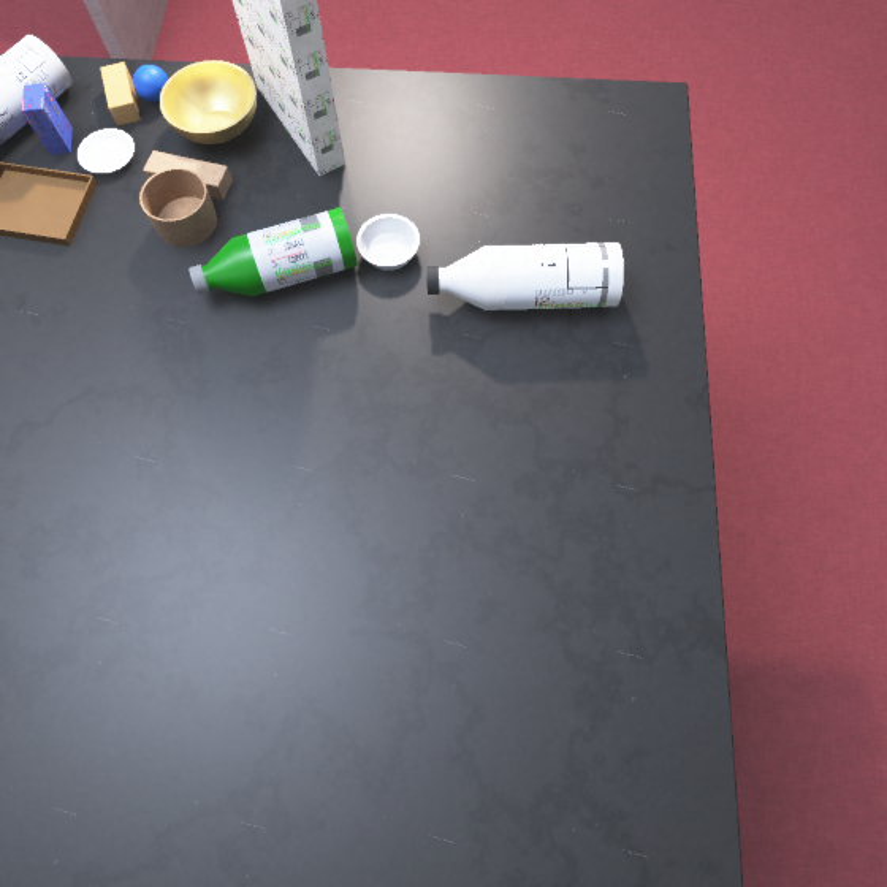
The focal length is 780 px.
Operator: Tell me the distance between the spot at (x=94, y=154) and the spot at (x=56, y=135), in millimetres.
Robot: around 44 mm
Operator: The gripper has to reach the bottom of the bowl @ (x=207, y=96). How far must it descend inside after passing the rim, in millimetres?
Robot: around 44 mm
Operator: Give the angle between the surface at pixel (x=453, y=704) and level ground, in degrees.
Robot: around 0 degrees
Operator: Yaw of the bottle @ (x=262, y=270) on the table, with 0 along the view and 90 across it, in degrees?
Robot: around 72 degrees
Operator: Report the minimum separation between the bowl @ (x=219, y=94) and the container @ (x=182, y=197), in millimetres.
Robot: around 55 mm
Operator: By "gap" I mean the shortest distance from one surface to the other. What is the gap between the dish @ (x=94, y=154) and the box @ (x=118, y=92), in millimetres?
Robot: around 14 mm
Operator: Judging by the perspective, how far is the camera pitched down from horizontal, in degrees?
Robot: around 68 degrees
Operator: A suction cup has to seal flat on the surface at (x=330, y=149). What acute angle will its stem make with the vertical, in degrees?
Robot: around 90 degrees
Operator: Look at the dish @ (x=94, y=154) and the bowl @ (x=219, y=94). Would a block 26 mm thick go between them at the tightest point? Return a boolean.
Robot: true
